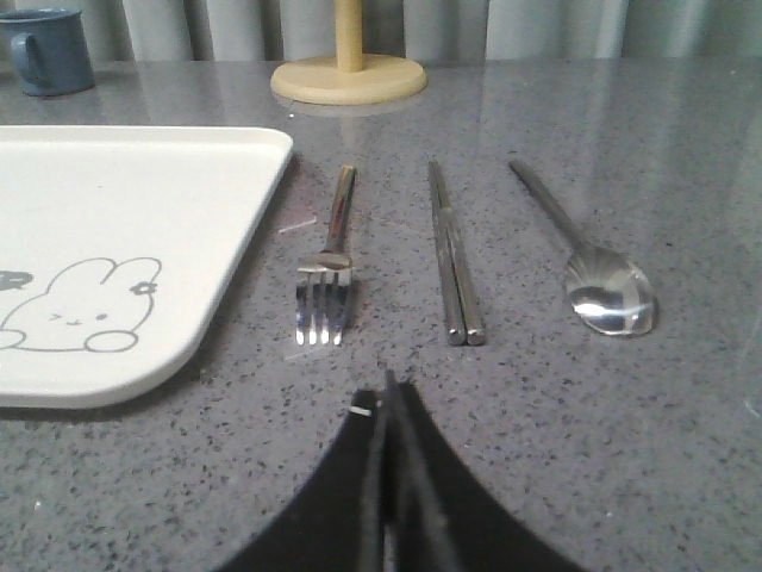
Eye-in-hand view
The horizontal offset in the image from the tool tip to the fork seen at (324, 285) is 0.025 m to the left.
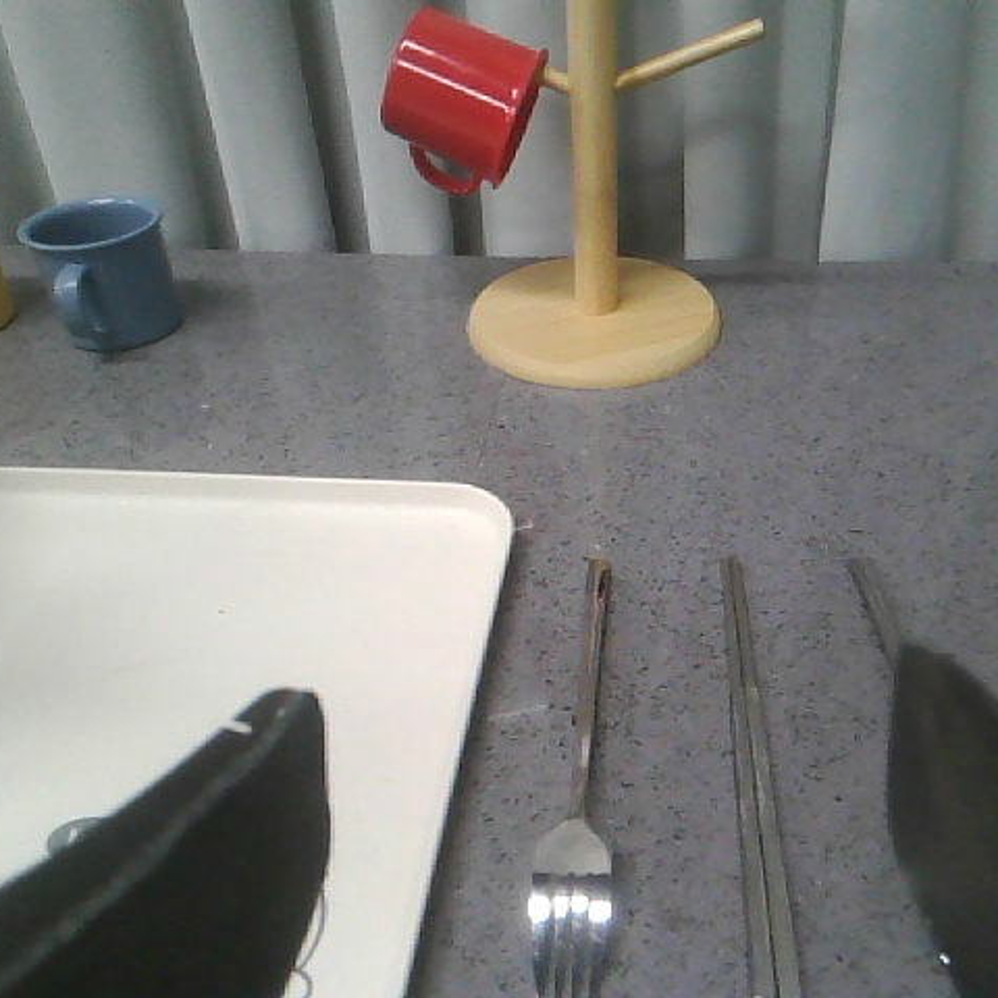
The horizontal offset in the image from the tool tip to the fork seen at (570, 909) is 0.011 m to the left.
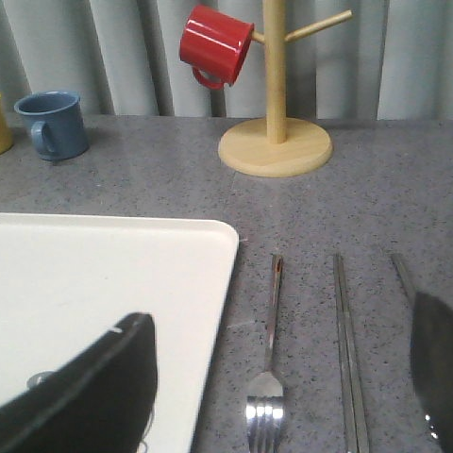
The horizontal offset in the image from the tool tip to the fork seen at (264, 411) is 0.012 m to the left.
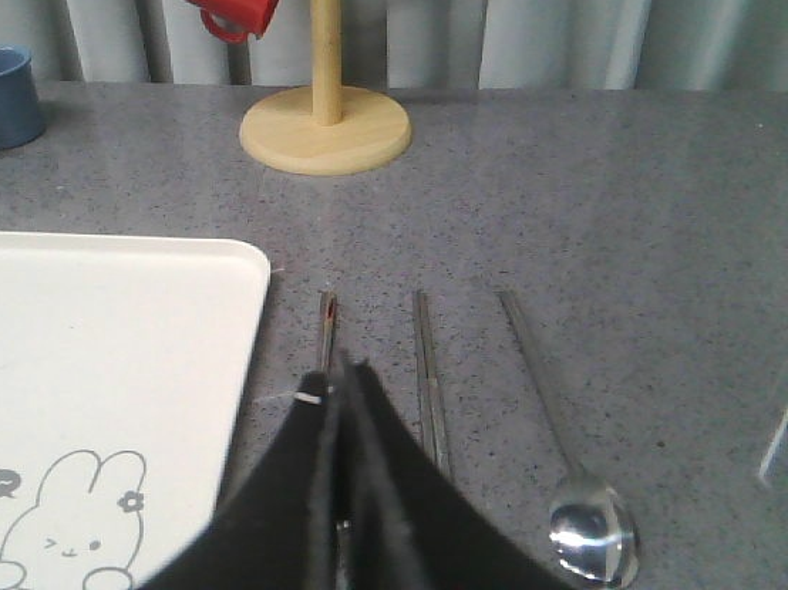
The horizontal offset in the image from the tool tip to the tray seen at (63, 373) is 0.149 m to the left.
